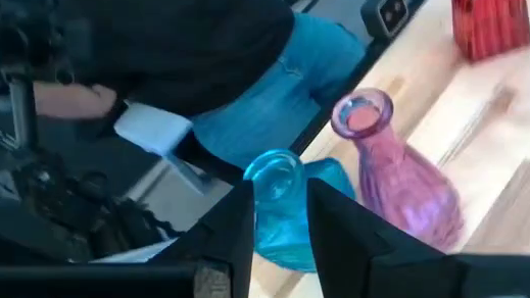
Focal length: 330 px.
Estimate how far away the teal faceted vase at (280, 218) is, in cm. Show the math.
Real span ≈ 7.7 cm
Opposite edges: (261, 256), (311, 162)
Apparent span = √((311 - 261)² + (256 - 162)²) = 106 px
Distance = focal length · real span / apparent span = 330 · 7.7 / 106 = 24.0 cm
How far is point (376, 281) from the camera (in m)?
0.059
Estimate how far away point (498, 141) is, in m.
0.274
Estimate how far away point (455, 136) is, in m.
0.296
